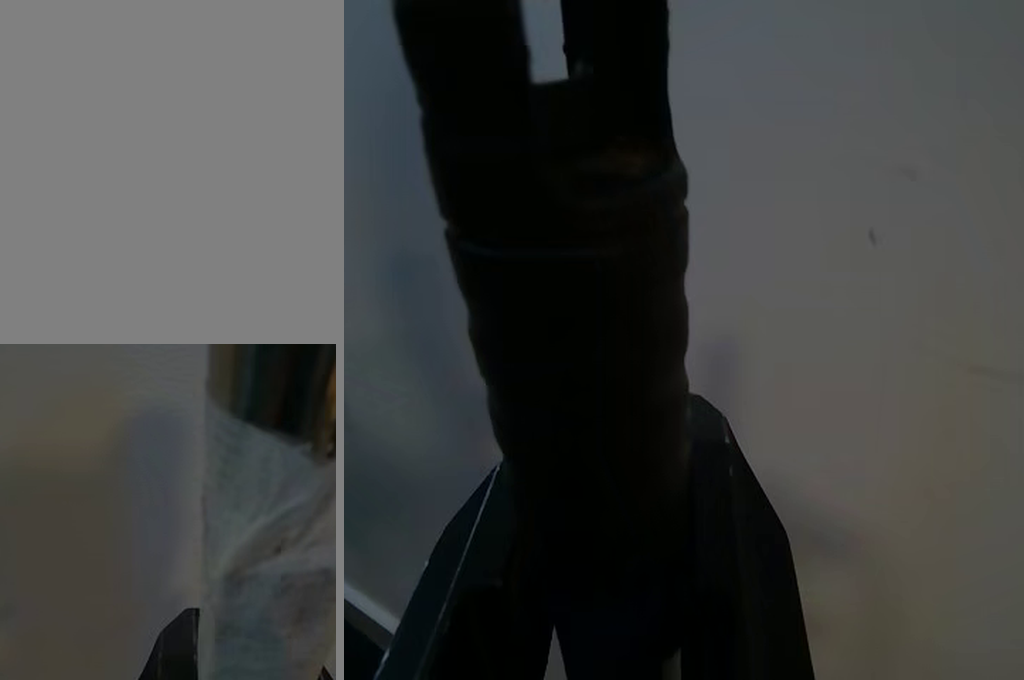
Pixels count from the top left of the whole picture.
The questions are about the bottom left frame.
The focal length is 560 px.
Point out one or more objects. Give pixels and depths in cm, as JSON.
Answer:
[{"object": "broom handle", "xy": [283, 642], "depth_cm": 5.9}]

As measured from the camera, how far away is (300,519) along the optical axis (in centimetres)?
5.6

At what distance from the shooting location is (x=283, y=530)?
0.06 m

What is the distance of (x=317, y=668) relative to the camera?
0.06 metres

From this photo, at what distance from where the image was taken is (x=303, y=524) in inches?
2.19

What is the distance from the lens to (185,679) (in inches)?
2.92

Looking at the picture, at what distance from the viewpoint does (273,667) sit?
60mm

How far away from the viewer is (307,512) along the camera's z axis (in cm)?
5.6

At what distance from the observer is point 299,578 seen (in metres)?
0.06
